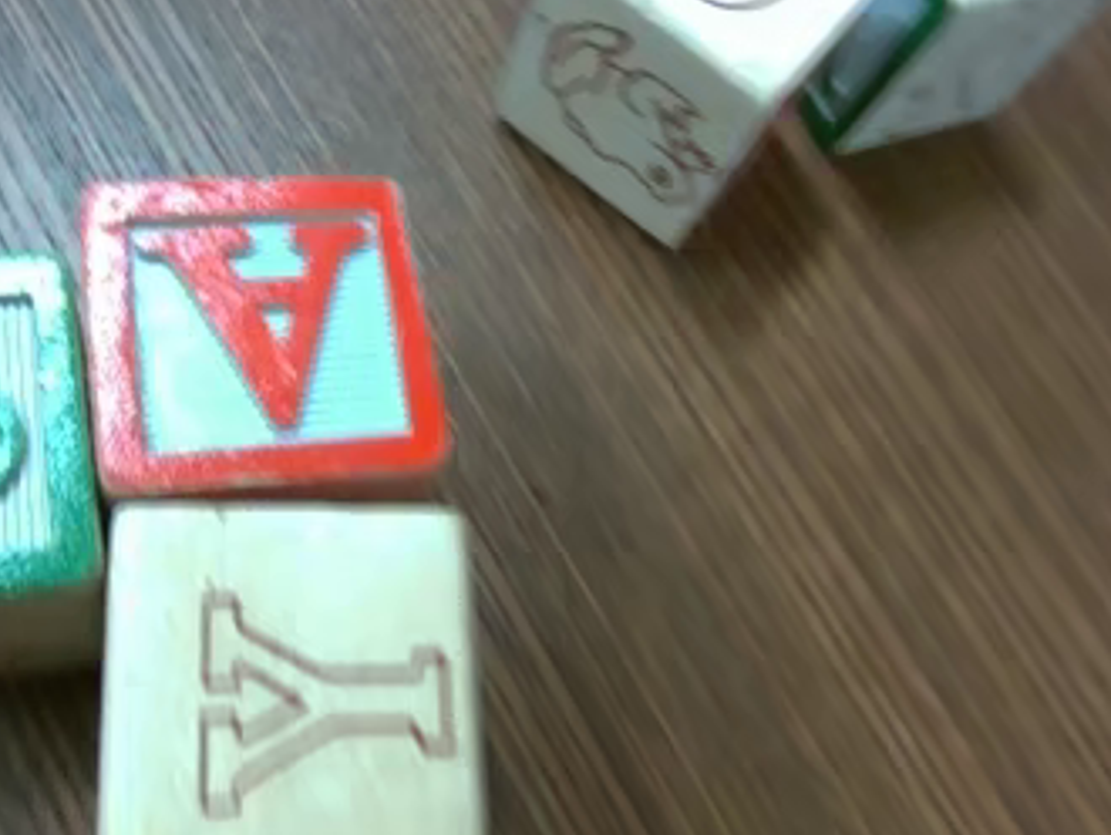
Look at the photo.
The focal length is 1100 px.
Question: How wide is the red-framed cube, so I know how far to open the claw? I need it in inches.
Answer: 1.2

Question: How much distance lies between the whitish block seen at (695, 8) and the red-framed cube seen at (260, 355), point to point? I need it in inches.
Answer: 2.5

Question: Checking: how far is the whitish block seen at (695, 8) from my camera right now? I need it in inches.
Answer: 4.7

